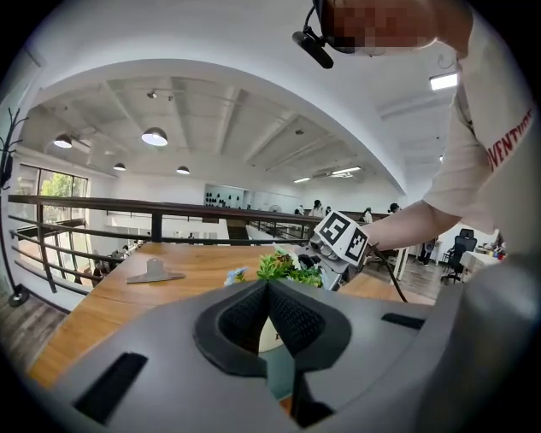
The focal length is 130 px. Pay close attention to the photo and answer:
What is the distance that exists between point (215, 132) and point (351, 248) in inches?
215.24

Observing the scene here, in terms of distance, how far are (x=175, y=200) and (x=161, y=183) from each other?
1.09 m

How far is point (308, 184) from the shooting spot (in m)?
6.92

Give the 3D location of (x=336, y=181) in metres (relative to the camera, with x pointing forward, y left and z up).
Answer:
(5.888, -3.253, 1.735)

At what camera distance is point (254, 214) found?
0.92 meters

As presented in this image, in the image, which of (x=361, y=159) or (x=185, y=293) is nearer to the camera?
(x=185, y=293)

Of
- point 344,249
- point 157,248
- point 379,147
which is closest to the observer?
point 344,249

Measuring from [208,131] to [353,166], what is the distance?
231.38 inches

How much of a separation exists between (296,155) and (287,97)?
4.28 metres

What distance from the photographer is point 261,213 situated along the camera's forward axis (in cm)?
95.5

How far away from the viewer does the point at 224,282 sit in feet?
1.23

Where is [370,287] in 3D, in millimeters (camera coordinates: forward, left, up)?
(397, -394, -279)

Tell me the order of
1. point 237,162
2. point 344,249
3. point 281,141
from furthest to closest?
point 237,162, point 281,141, point 344,249

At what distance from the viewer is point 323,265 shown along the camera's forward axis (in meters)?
0.23

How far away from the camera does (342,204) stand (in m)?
5.65

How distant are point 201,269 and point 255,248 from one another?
390 mm

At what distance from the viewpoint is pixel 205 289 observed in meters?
0.32

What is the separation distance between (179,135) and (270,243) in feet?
18.20

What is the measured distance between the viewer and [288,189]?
6.85 metres

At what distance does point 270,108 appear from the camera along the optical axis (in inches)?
111.89

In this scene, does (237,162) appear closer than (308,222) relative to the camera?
No

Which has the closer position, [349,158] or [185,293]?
[185,293]

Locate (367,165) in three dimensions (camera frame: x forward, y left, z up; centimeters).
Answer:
(445.3, -406.0, 213.9)
